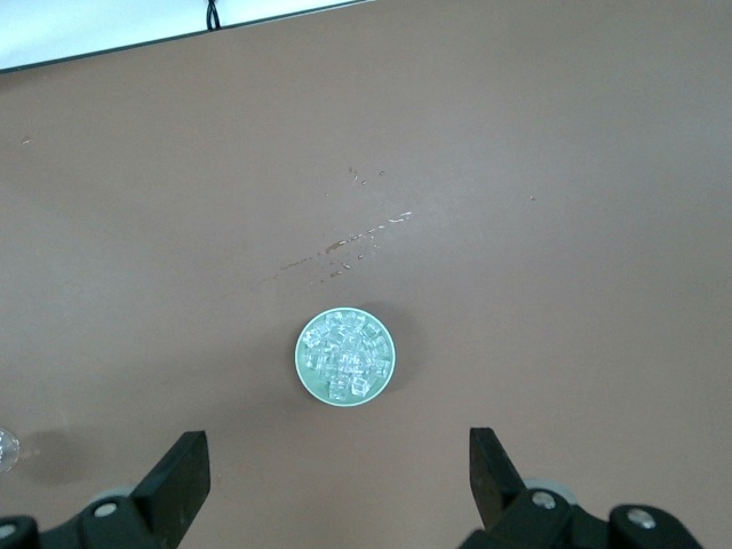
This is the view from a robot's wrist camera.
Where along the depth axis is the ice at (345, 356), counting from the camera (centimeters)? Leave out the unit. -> 61.5
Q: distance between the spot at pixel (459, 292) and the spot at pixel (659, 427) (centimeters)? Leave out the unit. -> 36.2
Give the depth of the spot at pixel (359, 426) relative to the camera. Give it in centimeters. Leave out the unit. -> 65.0
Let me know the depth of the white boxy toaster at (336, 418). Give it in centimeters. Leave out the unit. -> White boxy toaster not visible.
